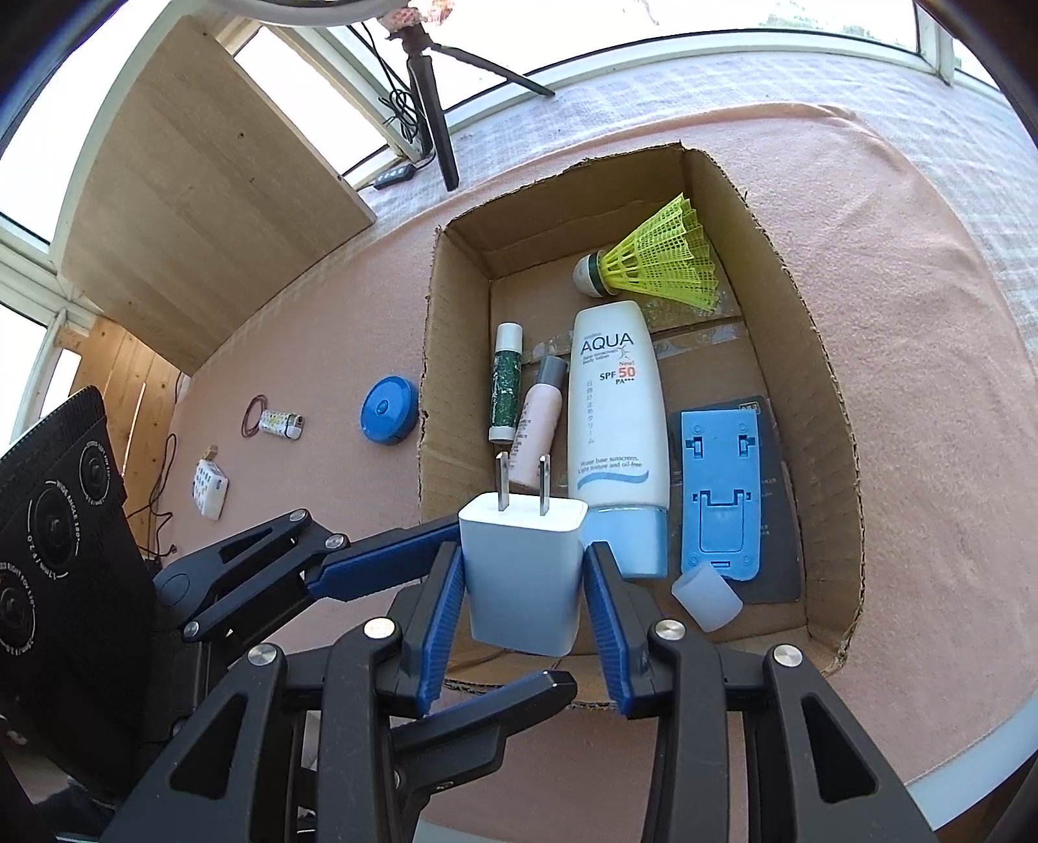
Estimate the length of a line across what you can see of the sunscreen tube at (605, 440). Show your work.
True span ~ 4.6 cm
Opposite edges: (567, 441), (668, 439)
Span in the image = sqrt((668 - 567)**2 + (441 - 439)**2) = 101 px
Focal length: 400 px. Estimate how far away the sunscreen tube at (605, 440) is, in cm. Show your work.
Depth = focal length * true span / span in the image = 400 * 4.6 / 101 = 18.2 cm
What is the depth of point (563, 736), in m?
0.17
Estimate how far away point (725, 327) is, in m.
0.19
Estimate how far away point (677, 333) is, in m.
0.20
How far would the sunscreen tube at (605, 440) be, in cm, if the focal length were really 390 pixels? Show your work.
Depth = focal length * true span / span in the image = 390 * 4.6 / 101 = 17.8 cm
